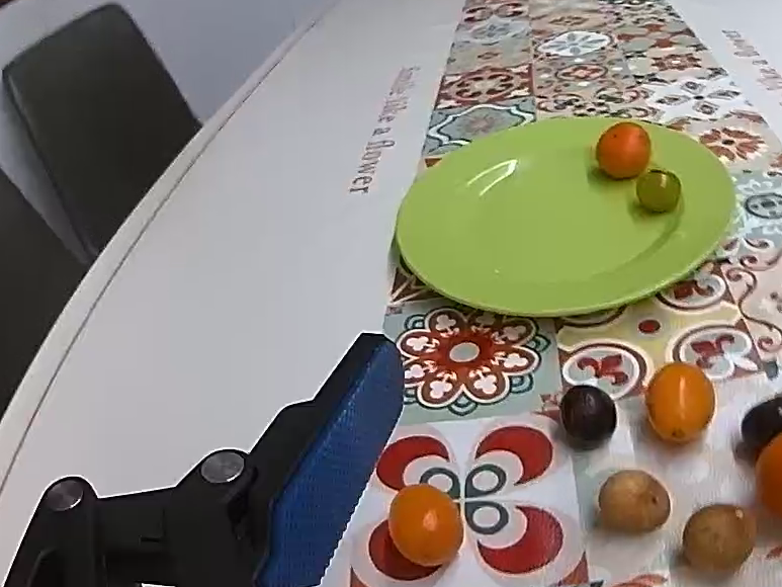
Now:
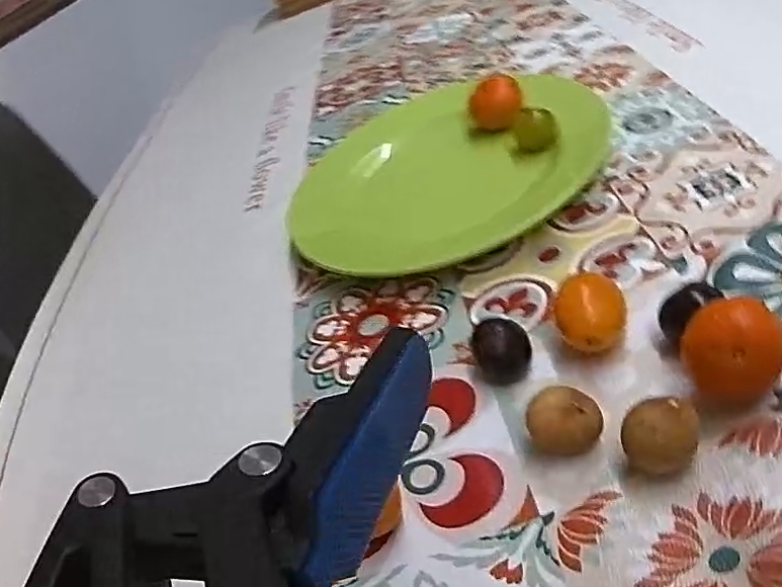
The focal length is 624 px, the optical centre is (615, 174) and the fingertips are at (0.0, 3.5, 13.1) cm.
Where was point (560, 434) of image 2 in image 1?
[629, 516]
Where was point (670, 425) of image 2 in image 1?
[731, 535]
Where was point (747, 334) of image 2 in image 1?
out of view
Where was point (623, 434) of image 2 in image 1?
[687, 531]
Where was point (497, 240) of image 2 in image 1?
[604, 303]
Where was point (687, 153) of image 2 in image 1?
out of view
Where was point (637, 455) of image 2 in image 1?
[693, 551]
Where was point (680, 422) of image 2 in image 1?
[740, 533]
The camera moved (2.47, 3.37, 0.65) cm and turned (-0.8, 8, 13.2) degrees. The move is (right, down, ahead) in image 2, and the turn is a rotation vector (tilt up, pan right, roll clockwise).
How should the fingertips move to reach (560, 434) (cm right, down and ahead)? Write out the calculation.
Match in image 1: (629, 516)
Lens distortion: too large to triangulate
Depth by eye ≈ 20.9 cm
Right of the camera ≈ -2.0 cm
Down from the camera ≈ 9.3 cm
From the fingertips = (right, down, depth) − fingertips = (-2.0, 9.3, 20.9) − (0.0, 3.5, 13.1) = (-2.0, 5.8, 7.8) cm
Between the fingers? no
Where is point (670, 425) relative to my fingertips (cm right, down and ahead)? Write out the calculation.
Match in image 1: (731, 535)
Lens distortion: too large to triangulate
Depth by eye ≈ 19.9 cm
Right of the camera ≈ 1.8 cm
Down from the camera ≈ 8.5 cm
From the fingertips = (right, down, depth) − fingertips = (1.8, 8.5, 19.9) − (0.0, 3.5, 13.1) = (1.8, 5.0, 6.8) cm
Between the fingers? no
